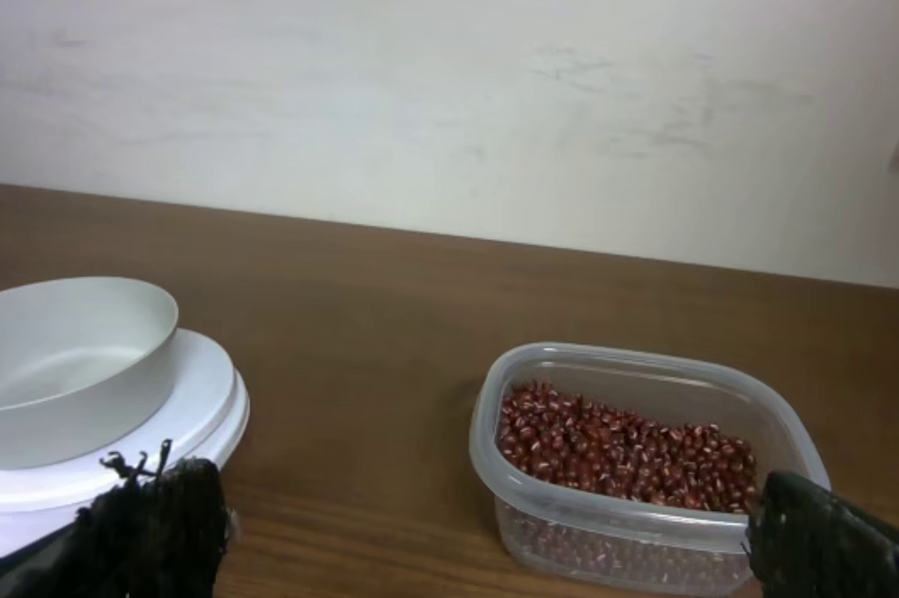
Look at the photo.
Query: Would a move to the left bring the gripper in line with the white bowl at (65, 371)? True or false?
Result: true
Query: How far does the arm still need to advance before the fingertips are even with the white bowl at (65, 371)? Reply in plain English.
Result: Something like 19.4 cm.
